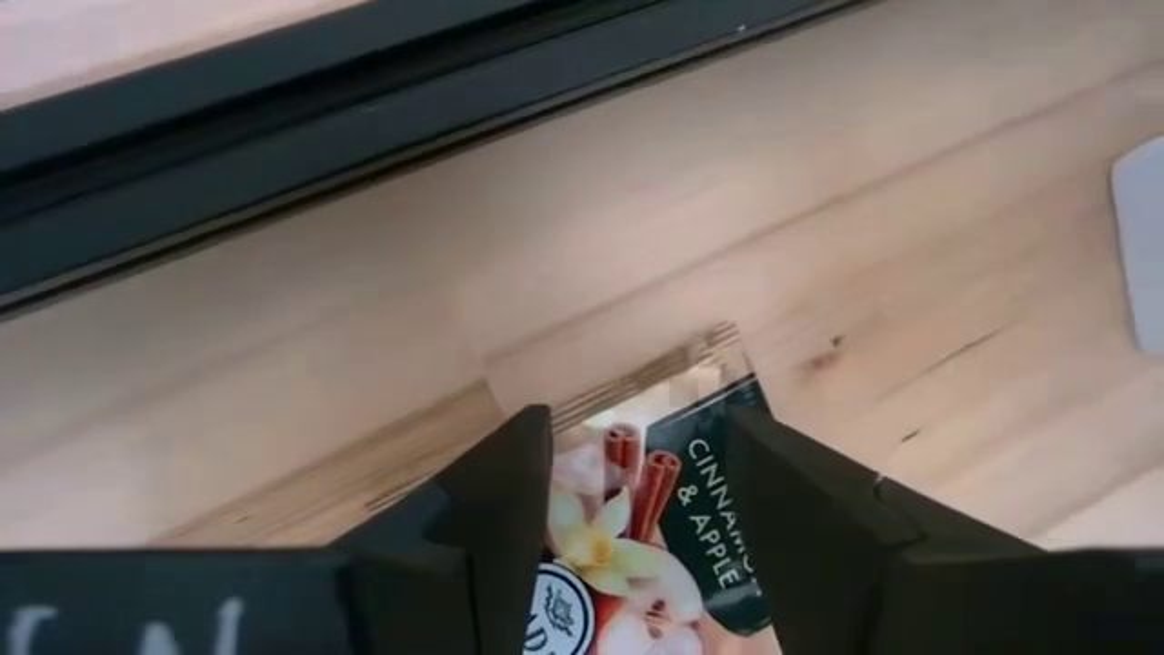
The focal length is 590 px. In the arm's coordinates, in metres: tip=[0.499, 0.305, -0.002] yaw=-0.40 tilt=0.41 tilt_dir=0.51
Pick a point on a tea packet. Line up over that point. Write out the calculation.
Tea packet: at (659, 488)
Going straight down, the gripper lands at: (641, 435)
Gap right in the image ≈ 0.002 m
Gap up in the image ≈ -0.010 m
Image right, in the arm's axes = (cos(yaw), sin(yaw)) = (cos(-0.40), sin(-0.40)) = (0.921, -0.389)
Image up, in the arm's axes = (-sin(yaw), cos(yaw)) = (0.389, 0.921)
Move = gap right × image right + gap up × image up = 0.002 × (0.921, -0.389) + (-0.010) × (0.389, 0.921) = (-0.002, -0.010) m
New position = tip + move = (0.499, 0.305) + (-0.002, -0.010) = (0.497, 0.295) m
Length of the move = √((-0.002)² + (-0.010)²) = 0.010 m
Lined up already (within 0.02 m)? 0.010 < 0.02, so yes
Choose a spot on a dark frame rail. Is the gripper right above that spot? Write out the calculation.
Dark frame rail: at (364, 128)
Going straight down, the gripper lands at: (641, 435)
Gap right in the image ≈ -0.047 m
Gap up in the image ≈ 0.051 m
Image right, in the arm's axes = (cos(yaw), sin(yaw)) = (cos(-0.40), sin(-0.40)) = (0.921, -0.389)
Image up, in the arm's axes = (-sin(yaw), cos(yaw)) = (0.389, 0.921)
Move = gap right × image right + gap up × image up = -0.047 × (0.921, -0.389) + 0.051 × (0.389, 0.921) = (-0.023, 0.065) m
New position = tip + move = (0.499, 0.305) + (-0.023, 0.065) = (0.476, 0.370) m
Length of the move = √((-0.023)² + 0.065²) = 0.069 m
Lined up (within 0.02 m)? 0.069 ≥ 0.02, so no
